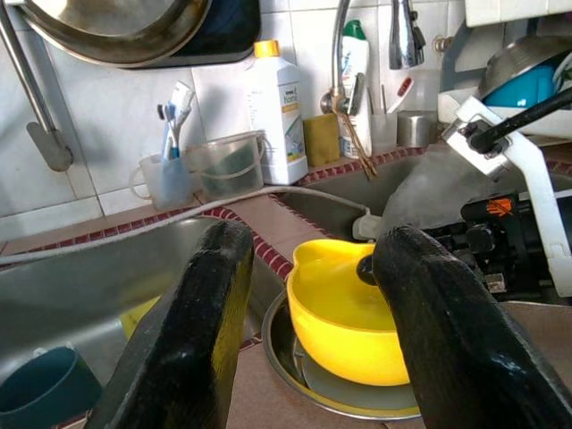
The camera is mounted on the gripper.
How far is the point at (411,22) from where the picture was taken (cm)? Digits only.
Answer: 50.8
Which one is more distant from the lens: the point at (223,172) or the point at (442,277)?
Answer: point at (223,172)
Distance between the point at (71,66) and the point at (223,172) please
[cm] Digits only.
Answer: 26.3
